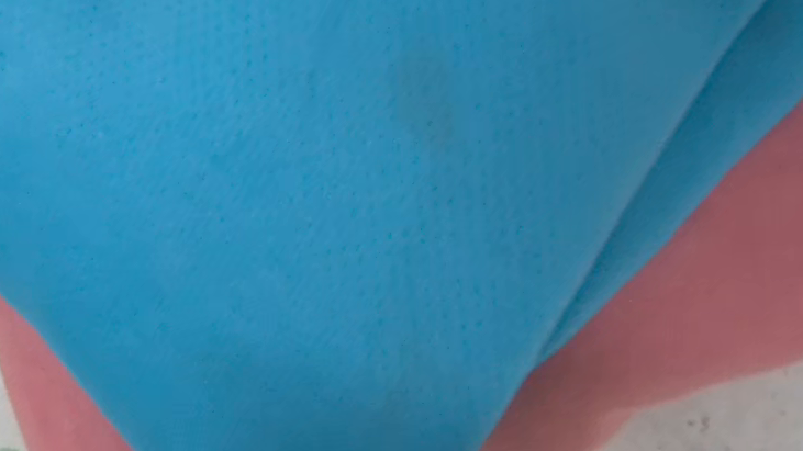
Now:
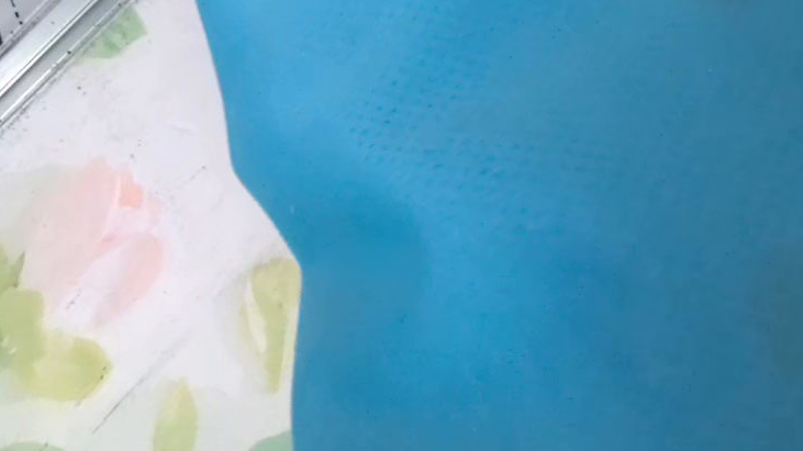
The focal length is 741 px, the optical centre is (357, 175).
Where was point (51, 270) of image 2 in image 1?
out of view
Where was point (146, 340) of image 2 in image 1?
out of view
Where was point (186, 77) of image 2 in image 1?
out of view
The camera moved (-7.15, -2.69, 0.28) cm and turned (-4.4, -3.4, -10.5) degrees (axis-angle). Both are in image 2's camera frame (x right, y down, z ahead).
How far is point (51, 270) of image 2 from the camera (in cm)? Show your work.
Same point in image 1: out of view, so can't triangulate
Depth ~ 20.2 cm
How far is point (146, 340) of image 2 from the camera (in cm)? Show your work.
Same point in image 1: out of view, so can't triangulate
Depth ~ 19.4 cm
